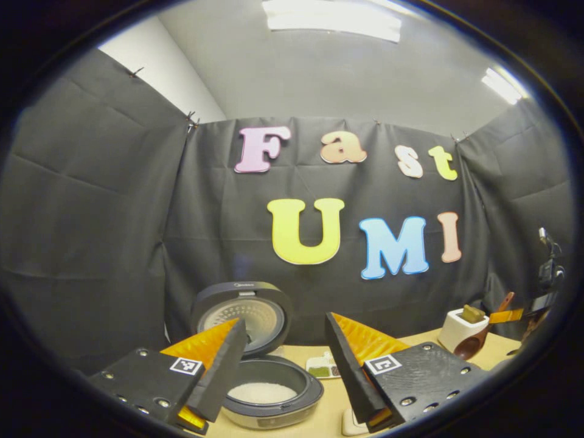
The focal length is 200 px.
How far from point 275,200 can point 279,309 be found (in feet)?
2.094

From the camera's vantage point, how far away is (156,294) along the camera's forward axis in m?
0.739

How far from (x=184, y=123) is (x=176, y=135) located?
0.558 feet

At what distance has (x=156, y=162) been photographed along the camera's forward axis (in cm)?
86.2

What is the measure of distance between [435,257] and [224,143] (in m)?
1.481

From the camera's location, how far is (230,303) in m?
0.405

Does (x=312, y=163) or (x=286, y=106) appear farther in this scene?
(x=286, y=106)

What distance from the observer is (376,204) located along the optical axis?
93.1 cm

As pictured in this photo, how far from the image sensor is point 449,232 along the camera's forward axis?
2.874 feet

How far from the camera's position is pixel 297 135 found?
3.656 ft

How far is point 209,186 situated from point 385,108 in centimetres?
267.8

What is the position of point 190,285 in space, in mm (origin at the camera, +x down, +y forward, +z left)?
(389, 853, 524)

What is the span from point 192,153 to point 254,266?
2.932 ft

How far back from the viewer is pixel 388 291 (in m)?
0.832

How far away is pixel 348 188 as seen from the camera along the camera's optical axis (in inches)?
38.36

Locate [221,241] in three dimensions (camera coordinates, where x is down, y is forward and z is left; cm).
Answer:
(12.7, 92.4, 35.5)

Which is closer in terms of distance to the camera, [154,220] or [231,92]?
[154,220]

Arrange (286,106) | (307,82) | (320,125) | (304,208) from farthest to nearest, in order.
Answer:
1. (286,106)
2. (307,82)
3. (320,125)
4. (304,208)

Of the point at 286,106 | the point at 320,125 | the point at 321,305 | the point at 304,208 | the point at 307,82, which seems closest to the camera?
the point at 321,305

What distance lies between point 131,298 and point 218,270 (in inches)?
19.11

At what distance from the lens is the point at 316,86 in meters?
2.025

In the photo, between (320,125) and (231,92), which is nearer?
(320,125)

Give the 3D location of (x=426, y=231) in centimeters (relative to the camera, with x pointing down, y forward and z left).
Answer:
(7.6, 88.3, -73.7)
